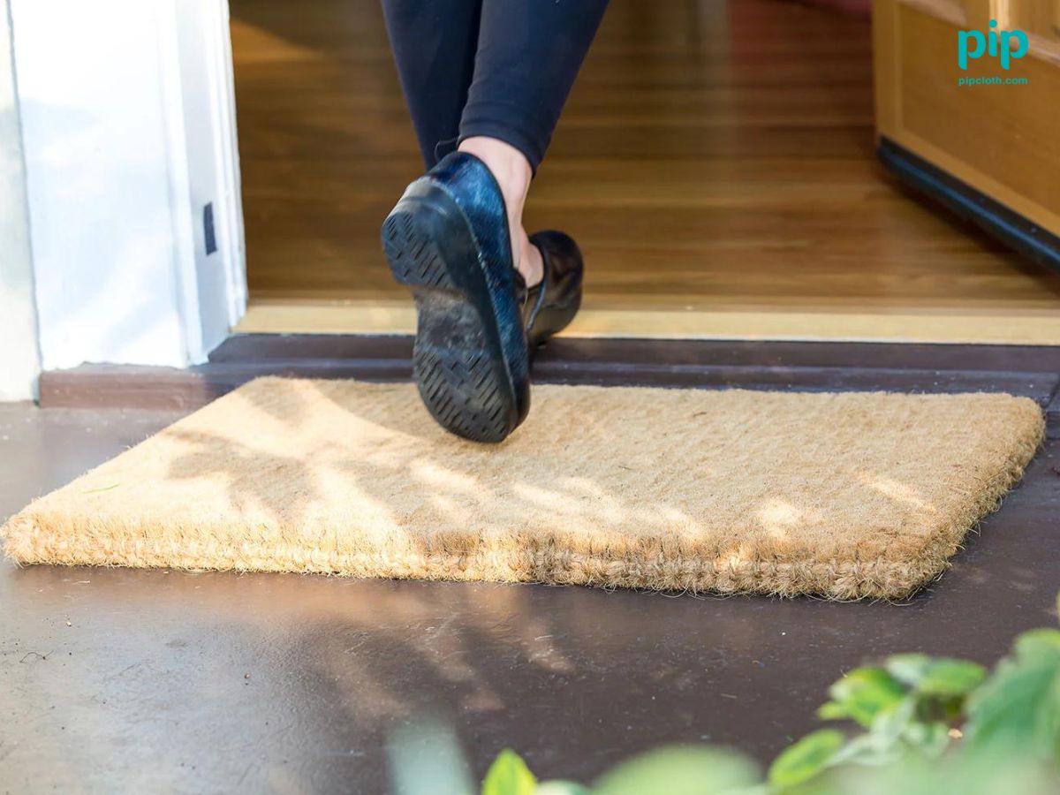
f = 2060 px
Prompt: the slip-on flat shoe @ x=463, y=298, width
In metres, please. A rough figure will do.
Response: 0.1 meters.

